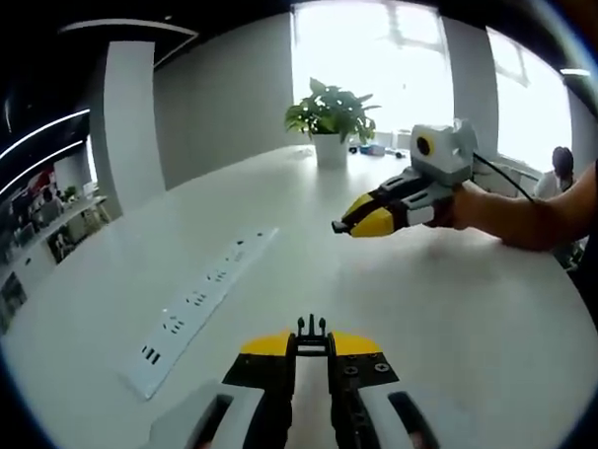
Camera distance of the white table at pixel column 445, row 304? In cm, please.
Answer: Relative to the camera, the white table at pixel column 445, row 304 sits at a depth of 16.7 cm.
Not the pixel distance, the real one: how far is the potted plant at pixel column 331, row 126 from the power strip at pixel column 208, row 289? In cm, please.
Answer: The estimated distance from the power strip at pixel column 208, row 289 to the potted plant at pixel column 331, row 126 is 64.5 cm.
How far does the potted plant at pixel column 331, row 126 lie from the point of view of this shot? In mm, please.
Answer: The estimated depth of the potted plant at pixel column 331, row 126 from the camera is 665 mm.
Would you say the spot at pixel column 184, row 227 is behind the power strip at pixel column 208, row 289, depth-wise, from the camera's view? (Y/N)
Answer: Y
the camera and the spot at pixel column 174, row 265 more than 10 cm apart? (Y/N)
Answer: Y
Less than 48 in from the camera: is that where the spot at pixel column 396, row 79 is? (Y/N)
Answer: N
